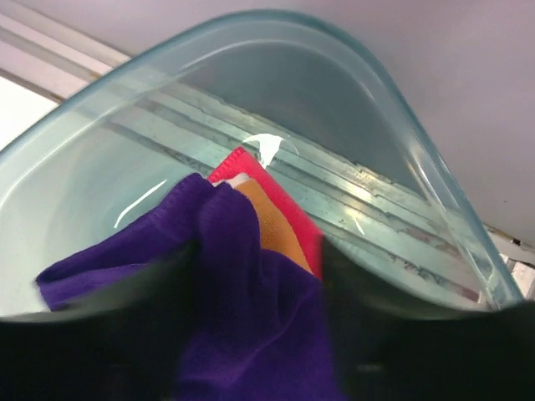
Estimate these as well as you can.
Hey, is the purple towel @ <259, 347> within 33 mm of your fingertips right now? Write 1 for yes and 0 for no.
0
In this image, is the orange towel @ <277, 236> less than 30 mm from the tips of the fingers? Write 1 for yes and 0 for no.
1
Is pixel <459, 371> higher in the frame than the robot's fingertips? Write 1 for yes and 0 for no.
0
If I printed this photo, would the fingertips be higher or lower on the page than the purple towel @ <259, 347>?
higher
